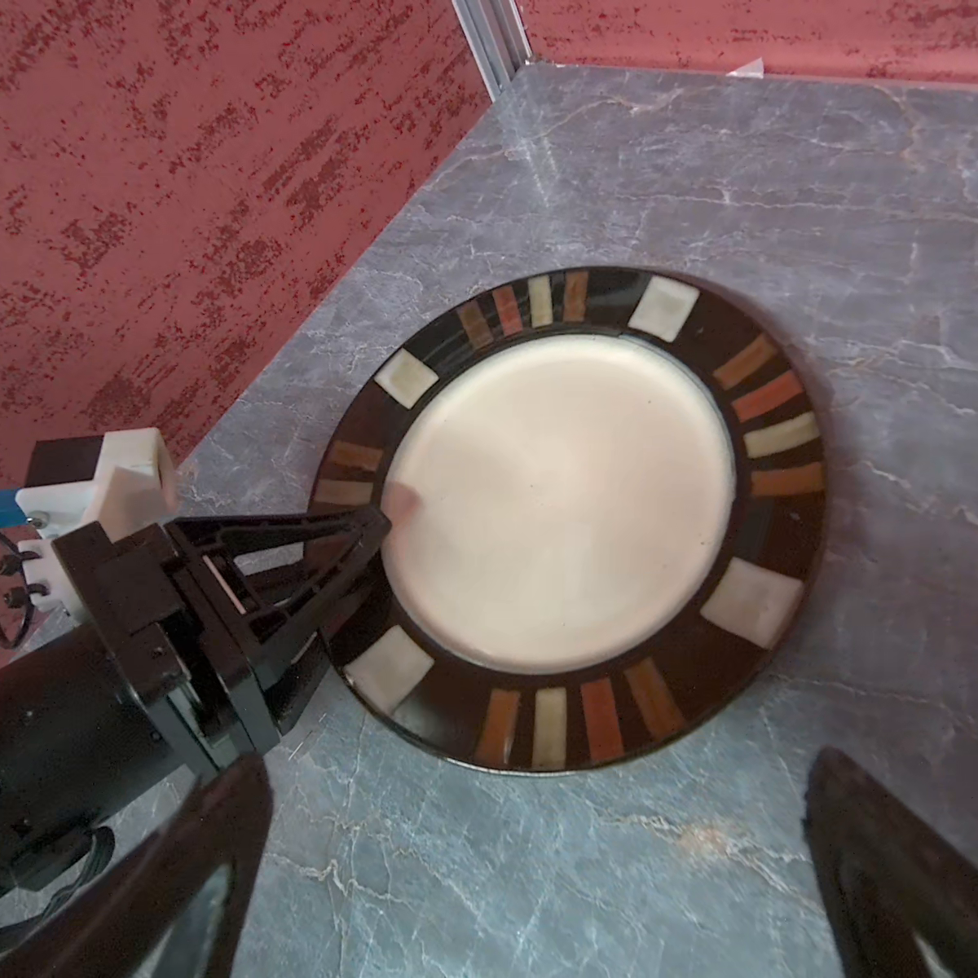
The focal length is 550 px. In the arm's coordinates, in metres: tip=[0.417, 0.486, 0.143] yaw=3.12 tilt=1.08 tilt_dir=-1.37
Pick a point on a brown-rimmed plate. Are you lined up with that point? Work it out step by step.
Brown-rimmed plate: at (561, 499)
Where the gripper would land if lowered straight down: (664, 825)
Gap right in the image ≈ -0.026 m
Gap up in the image ≈ 0.115 m
Image right, in the arm's axes = (cos(yaw), sin(yaw)) = (cos(3.12), sin(3.12)) = (-1.000, 0.022)
Image up, in the arm's axes = (-sin(yaw), cos(yaw)) = (-0.022, -1.000)
Move = gap right × image right + gap up × image up = -0.026 × (-1.000, 0.022) + 0.115 × (-0.022, -1.000) = (0.023, -0.116) m
New position = tip + move = (0.417, 0.486) + (0.023, -0.116) = (0.440, 0.370) m
Length of the move = √(0.023² + (-0.116)²) = 0.118 m
Lined up (within 0.02 m)? 0.118 ≥ 0.02, so no
